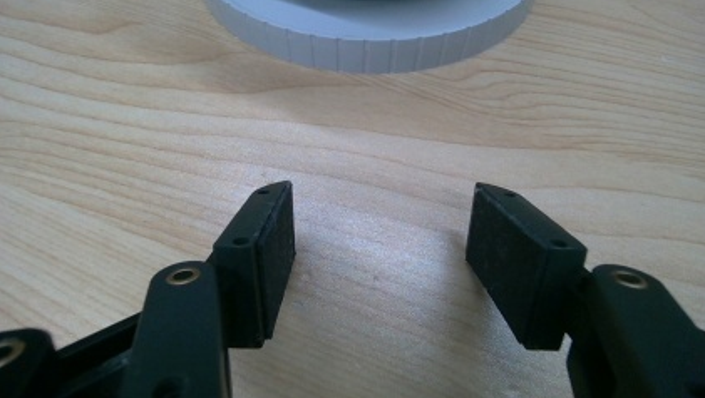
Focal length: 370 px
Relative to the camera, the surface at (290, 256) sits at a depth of 10.3 centimetres.
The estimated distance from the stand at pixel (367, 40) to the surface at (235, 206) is 7.6 centimetres.
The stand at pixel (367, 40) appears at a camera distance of 13.4 centimetres.
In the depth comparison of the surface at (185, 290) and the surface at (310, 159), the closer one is the surface at (185, 290).
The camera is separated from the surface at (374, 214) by 11.4 centimetres.
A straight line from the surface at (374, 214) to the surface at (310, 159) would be 3.0 centimetres long.
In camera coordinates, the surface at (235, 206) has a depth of 11.6 centimetres.
